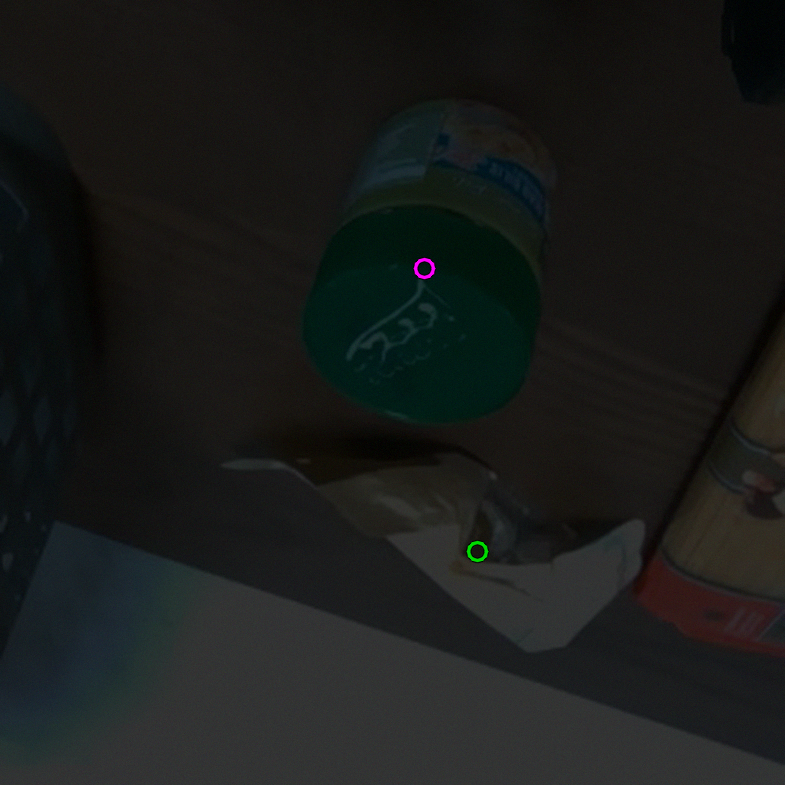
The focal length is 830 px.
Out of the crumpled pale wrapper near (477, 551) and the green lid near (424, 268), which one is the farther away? the crumpled pale wrapper
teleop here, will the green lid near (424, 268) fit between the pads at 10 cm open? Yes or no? yes
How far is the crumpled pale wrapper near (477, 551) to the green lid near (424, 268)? around 23.4 cm
